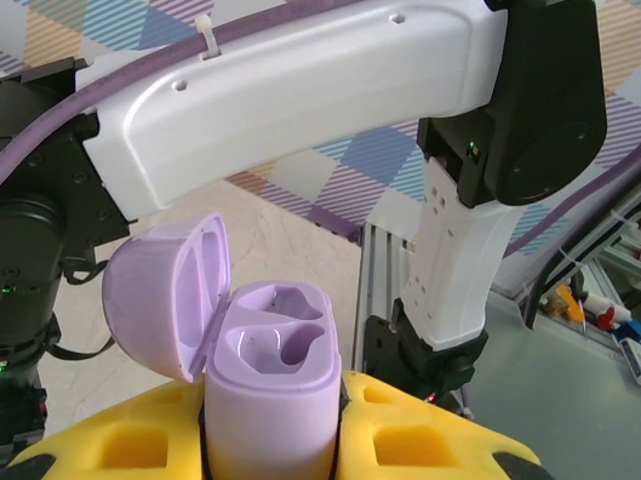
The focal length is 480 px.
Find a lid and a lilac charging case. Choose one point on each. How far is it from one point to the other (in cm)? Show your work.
Lid: at (166, 280), depth ~ 6.9 cm
Lilac charging case: at (263, 341), depth ~ 7.6 cm
Gap across the image ~ 1.7 cm
Depth gap = 7.6 - 6.9 = 0.7 cm
Straight-line distance = sqrt(gap across the image**2 + depth gap**2) = sqrt(1.7**2 + 0.7**2) = 1.8 cm
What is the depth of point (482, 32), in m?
0.19
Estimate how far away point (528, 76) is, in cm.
19.9
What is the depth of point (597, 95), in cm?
21.7
